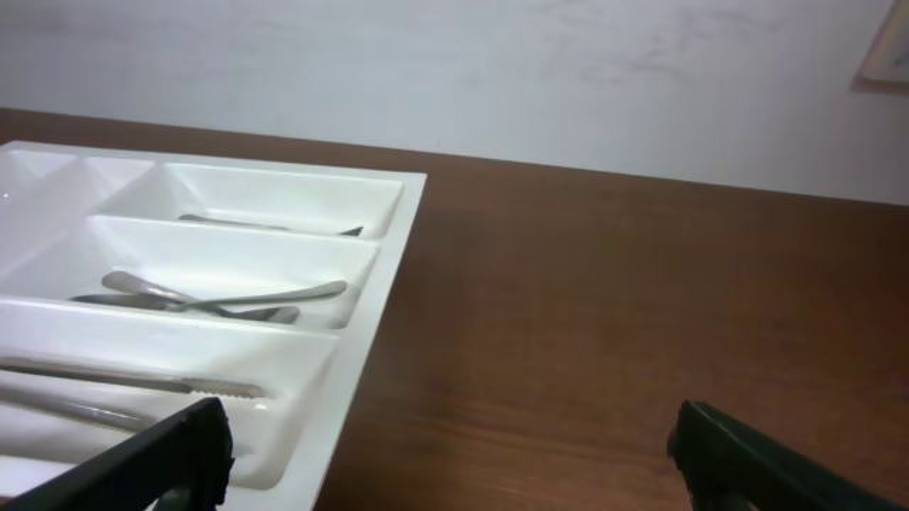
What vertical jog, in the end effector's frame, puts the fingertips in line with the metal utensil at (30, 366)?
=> Down by 12.2 centimeters.
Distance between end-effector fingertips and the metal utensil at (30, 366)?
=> Approx. 34.8 centimeters.
